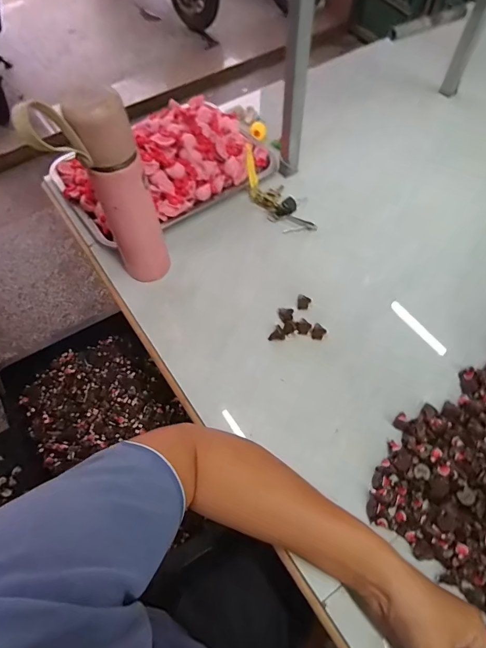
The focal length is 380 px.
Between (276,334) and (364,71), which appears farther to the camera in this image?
(364,71)

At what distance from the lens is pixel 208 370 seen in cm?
52.4

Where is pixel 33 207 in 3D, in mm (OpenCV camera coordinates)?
(-944, -521, 1766)

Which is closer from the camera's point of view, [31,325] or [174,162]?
[174,162]

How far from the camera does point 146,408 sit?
2.374ft

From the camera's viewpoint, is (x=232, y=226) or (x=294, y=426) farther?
(x=232, y=226)

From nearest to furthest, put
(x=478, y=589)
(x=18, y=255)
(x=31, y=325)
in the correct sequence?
(x=478, y=589), (x=31, y=325), (x=18, y=255)

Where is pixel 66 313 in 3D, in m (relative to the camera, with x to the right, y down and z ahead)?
(-0.676, -0.037, 1.476)

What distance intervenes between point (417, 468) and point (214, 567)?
31.5 cm

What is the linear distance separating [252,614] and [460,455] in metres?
0.35

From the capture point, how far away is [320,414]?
1.605 ft

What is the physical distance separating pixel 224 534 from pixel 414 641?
0.973 ft

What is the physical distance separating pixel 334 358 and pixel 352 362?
2.5 centimetres

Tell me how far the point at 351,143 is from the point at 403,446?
1.824ft

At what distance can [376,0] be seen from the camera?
215.7 cm

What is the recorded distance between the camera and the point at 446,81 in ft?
2.70

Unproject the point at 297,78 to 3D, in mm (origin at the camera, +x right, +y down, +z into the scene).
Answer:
(80, -352, 574)

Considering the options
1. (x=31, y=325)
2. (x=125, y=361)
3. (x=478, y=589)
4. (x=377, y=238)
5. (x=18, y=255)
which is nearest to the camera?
(x=478, y=589)

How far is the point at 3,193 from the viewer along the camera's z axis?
179.1 cm

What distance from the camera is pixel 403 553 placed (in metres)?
0.40

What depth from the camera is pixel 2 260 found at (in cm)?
160.1

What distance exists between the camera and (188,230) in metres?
0.64

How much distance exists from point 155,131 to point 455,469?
67.5cm
